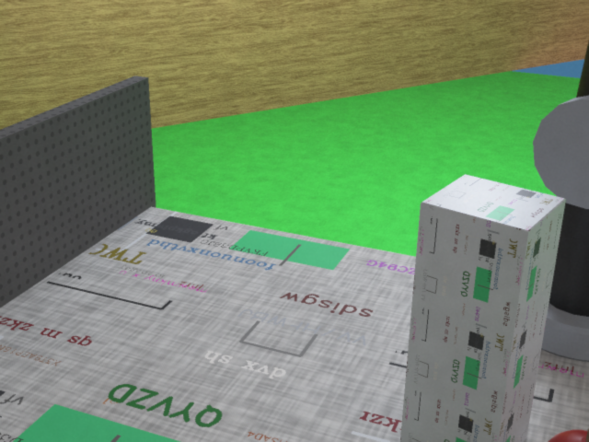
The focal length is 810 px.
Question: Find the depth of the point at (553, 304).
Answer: Around 776 millimetres

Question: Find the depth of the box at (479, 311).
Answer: Around 557 millimetres

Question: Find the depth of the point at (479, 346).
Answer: Around 565 millimetres

